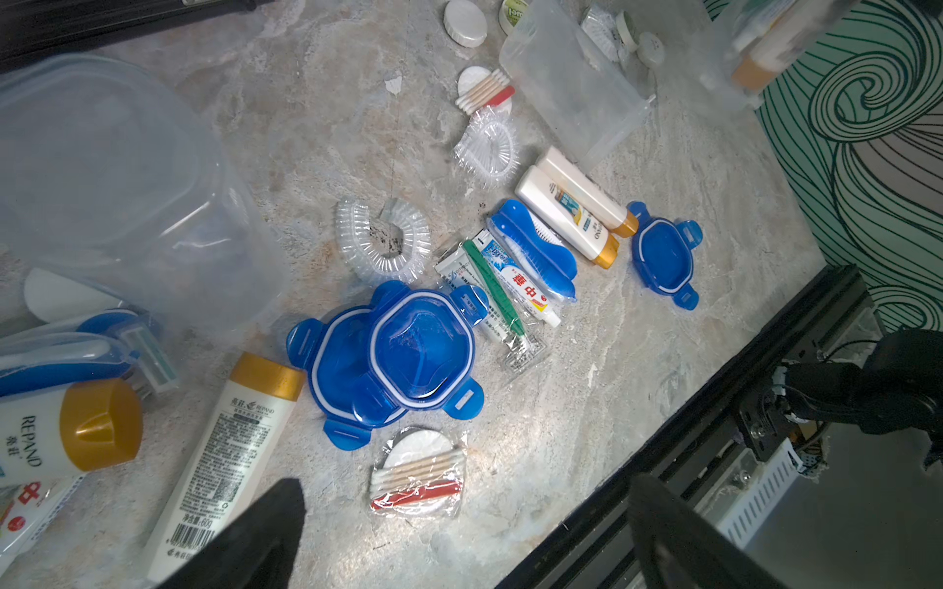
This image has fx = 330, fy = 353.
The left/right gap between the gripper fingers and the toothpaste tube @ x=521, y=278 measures five centimetres to the right.
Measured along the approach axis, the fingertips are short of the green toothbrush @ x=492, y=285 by twenty centimetres.
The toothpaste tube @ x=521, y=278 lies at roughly thirty centimetres from the camera.
